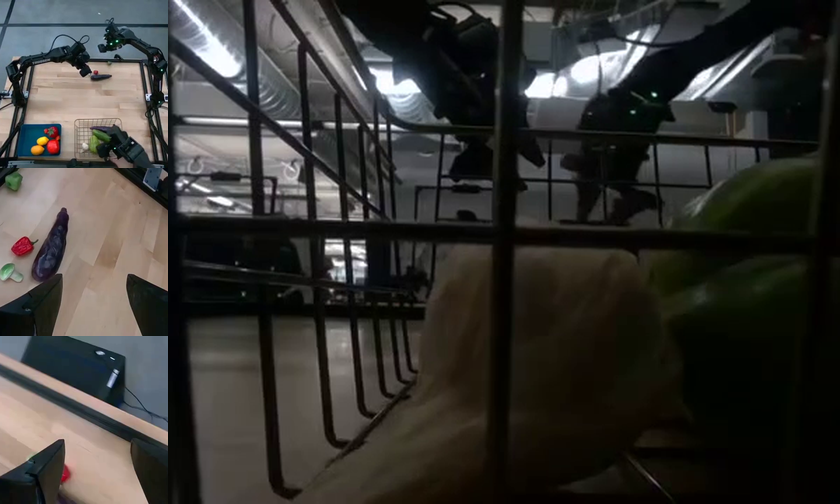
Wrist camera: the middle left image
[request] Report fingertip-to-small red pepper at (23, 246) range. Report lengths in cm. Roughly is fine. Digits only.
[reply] 19
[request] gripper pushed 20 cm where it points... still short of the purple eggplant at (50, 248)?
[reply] no
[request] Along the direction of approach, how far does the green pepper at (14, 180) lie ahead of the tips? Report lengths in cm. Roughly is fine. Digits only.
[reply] 22
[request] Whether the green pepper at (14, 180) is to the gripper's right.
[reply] no
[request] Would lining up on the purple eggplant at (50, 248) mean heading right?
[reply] no
